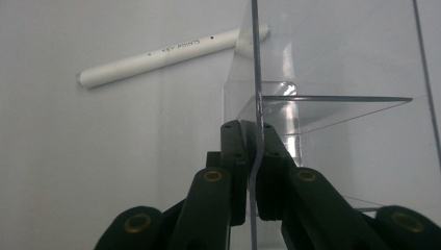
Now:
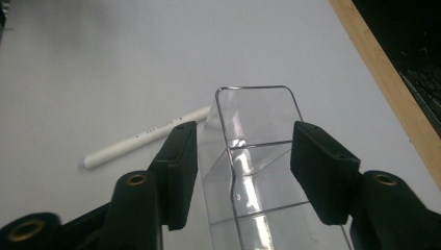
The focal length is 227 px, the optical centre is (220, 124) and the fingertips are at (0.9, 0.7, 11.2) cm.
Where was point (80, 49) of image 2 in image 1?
out of view
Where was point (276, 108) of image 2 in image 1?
[353, 42]
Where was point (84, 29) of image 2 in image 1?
out of view
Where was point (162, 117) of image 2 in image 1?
[185, 34]
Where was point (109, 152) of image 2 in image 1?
[113, 72]
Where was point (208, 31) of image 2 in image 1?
out of view
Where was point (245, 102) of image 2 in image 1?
[307, 28]
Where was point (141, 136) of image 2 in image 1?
[155, 55]
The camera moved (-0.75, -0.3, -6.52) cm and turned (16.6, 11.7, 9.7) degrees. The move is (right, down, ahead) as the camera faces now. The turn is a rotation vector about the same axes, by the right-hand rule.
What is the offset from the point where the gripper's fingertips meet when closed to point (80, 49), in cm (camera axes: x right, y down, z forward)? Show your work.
In image 1: out of view, so can't triangulate
Estimated depth ≈ 25.9 cm
Right of the camera ≈ -16.1 cm
Down from the camera ≈ -8.7 cm
Offset = (right, down, depth) - fingertips = (-16.1, -8.7, 25.9) - (0.9, 0.7, 11.2) = (-17.0, -9.4, 14.7) cm
Would the fingertips close on that exact spot? no
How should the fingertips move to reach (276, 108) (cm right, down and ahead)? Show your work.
In image 1: (353, 42)
Lens distortion: small
Without the rotation = (353, 42) rotated by (-16.6, -11.7, -9.7) degrees = (282, 100)
Parallax in y = 100 - 108 = -8 px, too small to triangulate
Estimated depth ≈ 18.8 cm
Right of the camera = (x - centre x) * depth / focal length = (276 - 220) * 18.8 / 227 = 4.6 cm
Down from the camera = (y - centre y) * depth / focal length = (108 - 124) * 18.8 / 227 = -1.3 cm
Offset = (right, down, depth) - fingertips = (4.6, -1.3, 18.8) - (0.9, 0.7, 11.2) = (3.7, -2.0, 7.6) cm
Would the fingertips close on that exact spot? no
